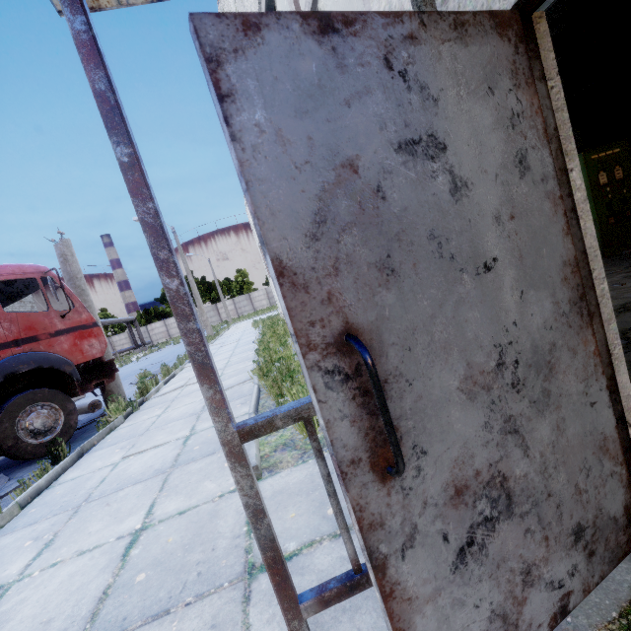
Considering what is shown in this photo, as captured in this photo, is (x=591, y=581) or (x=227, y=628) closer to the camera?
(x=591, y=581)

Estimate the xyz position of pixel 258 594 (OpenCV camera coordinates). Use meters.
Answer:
(-0.32, 1.57, 1.78)

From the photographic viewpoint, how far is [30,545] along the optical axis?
3059mm

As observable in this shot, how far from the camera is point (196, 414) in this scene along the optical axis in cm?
564

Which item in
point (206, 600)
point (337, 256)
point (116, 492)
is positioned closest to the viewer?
point (337, 256)

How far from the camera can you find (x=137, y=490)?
137 inches

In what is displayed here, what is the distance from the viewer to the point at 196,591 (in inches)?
75.9

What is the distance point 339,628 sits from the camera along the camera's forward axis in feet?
4.83

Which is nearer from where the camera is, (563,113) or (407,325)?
(407,325)

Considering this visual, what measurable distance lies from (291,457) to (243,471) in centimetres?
195

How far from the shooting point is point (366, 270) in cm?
91

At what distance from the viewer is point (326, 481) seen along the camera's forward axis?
4.64 feet

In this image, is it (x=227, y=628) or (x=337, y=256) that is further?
(x=227, y=628)

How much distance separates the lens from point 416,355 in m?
0.97

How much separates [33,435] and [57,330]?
2008mm

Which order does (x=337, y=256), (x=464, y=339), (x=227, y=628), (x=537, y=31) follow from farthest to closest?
1. (x=227, y=628)
2. (x=537, y=31)
3. (x=464, y=339)
4. (x=337, y=256)

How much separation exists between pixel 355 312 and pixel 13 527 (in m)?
5.01

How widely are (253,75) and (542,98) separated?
1.14 metres

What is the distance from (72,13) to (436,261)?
62.6 inches

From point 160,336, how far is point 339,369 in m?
57.4

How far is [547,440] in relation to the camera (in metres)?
1.15

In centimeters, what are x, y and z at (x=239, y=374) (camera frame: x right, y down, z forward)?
(-194, 149, 802)

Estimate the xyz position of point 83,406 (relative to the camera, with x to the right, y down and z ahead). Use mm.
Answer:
(-6727, 2642, 9141)
